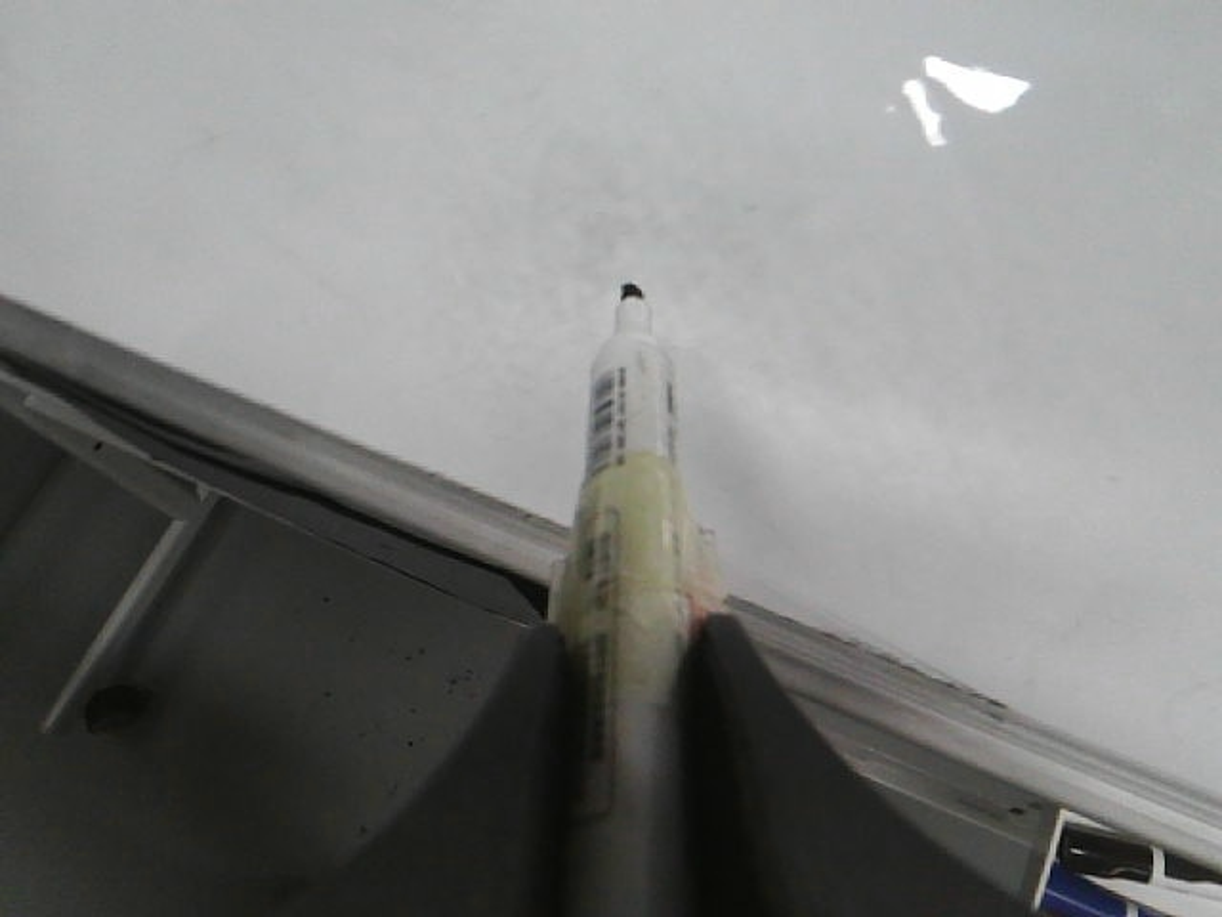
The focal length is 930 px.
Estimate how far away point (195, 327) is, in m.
0.304
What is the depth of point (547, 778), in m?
0.081
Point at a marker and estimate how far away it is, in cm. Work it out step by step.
Position in the image: (638, 583)
Opposite edges: (552, 594), (710, 612)
Apparent size = √((710 − 552)² + (612 − 594)²) = 159 px
True size ≈ 2.1 cm
Distance from the camera = focal length × true size / apparent size = 930 × 2.1 / 159 = 12.3 cm
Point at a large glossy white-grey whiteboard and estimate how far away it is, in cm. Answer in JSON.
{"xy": [371, 214], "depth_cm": 25.9}
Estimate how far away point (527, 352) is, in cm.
25.6
